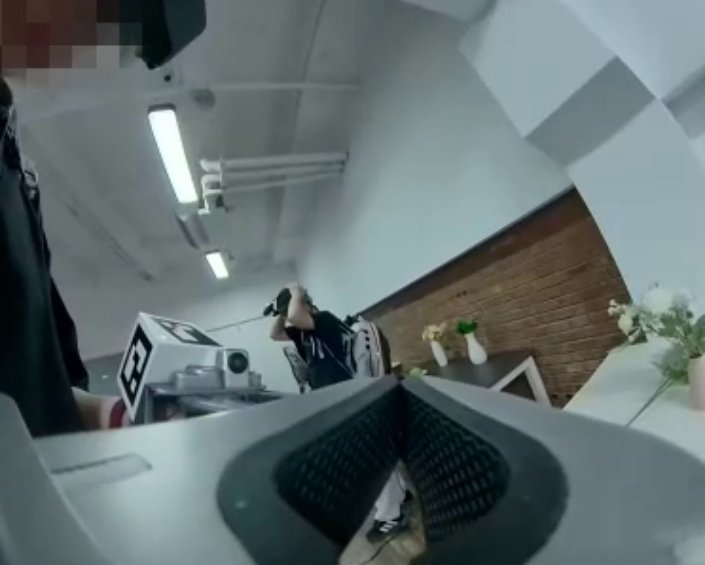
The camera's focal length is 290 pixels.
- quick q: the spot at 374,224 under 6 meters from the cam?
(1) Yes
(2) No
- 1
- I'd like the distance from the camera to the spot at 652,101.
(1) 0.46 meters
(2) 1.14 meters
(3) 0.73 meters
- 1
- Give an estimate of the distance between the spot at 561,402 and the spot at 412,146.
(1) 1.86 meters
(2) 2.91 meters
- 1
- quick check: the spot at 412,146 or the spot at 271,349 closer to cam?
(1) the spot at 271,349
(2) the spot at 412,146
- 2
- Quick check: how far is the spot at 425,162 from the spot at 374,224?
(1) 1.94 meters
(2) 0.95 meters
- 2
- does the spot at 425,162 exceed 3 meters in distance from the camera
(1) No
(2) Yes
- 1
